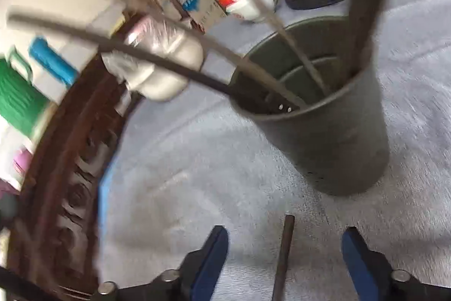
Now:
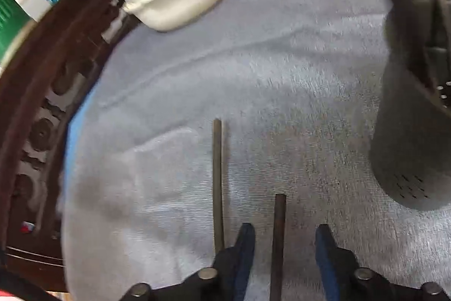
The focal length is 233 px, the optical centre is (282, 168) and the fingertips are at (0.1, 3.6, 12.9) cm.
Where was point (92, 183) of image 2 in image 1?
[122, 229]
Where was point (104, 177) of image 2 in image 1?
[130, 222]
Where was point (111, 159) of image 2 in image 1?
[133, 207]
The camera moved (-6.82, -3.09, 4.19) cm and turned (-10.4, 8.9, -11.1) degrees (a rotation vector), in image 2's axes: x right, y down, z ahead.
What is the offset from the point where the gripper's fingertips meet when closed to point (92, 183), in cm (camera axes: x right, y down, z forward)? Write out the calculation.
Match in image 1: (122, 229)
Lens distortion: too large to triangulate
Depth by eye: about 21.7 cm
Right of the camera: about -23.6 cm
Down from the camera: about 1.9 cm
From the fingertips = (right, down, depth) - fingertips = (-23.6, 1.9, 21.7) - (0.1, 3.6, 12.9) = (-23.7, -1.7, 8.8) cm
Would the fingertips close on that exact spot? no
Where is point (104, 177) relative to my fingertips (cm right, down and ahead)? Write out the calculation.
Match in image 1: (130, 222)
Lens distortion: large, but it mostly cancels out here
Corrected for the turn = (130, 222) rotated by (10.4, -8.9, 11.1) degrees = (71, 146)
Parallax in x = 71 - 104 = -33 px
Pixels from centre = 71 - 282 = -211 px
Depth = (focal length * move right - pixels from centre * move ahead) / parallax = (233 * (-6.82) - (-211) * 4.19) / (-33) = (-1589.06 - (-884.09)) / (-33) = -704.97 / (-33) = 21.4 cm
Right of the camera: about -20.9 cm
Down from the camera: about 1.0 cm
From the fingertips = (right, down, depth) - fingertips = (-20.9, 1.0, 21.4) - (0.1, 3.6, 12.9) = (-21.0, -2.6, 8.5) cm
Would the fingertips close on that exact spot? no
